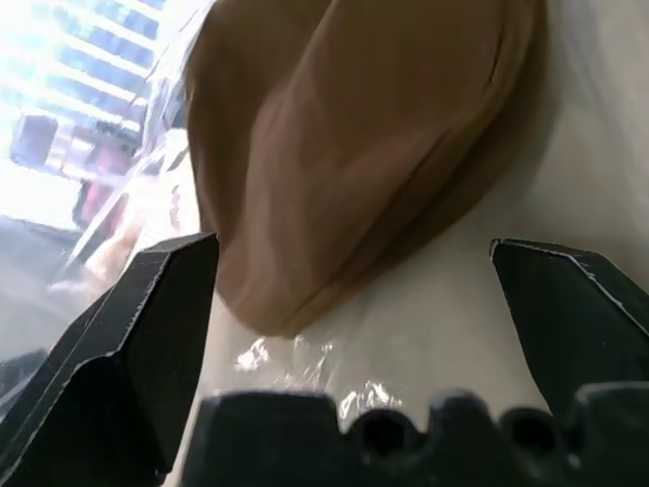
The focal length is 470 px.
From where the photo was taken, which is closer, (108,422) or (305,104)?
(108,422)

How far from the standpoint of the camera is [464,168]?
113 millimetres

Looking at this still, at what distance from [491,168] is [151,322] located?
0.085 m

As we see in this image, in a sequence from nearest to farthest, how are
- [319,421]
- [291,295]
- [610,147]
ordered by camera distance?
[319,421]
[610,147]
[291,295]

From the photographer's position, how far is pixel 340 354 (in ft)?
0.498

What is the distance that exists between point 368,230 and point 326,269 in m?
0.018

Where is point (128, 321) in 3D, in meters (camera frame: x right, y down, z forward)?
(-0.026, 0.010, 0.063)

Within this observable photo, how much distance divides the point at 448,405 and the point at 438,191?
66 millimetres

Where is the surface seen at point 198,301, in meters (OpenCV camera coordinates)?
(-0.024, 0.011, 0.088)

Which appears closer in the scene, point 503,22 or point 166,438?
point 166,438

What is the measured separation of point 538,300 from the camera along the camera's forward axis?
86mm

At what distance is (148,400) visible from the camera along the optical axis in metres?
0.063

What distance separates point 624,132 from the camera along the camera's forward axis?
0.096 meters

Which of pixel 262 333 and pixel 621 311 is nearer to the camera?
pixel 621 311

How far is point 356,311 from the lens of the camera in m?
0.146

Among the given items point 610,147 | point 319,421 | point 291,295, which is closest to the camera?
point 319,421

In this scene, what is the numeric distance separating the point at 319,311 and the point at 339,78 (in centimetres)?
7.0

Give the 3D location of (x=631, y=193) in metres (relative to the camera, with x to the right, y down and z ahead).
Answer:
(0.063, -0.010, 0.093)

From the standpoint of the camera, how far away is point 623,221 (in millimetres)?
94

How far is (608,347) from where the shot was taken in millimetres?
68

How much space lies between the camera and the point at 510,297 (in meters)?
0.095

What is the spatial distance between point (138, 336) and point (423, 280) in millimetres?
81

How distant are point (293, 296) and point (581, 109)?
0.090 meters
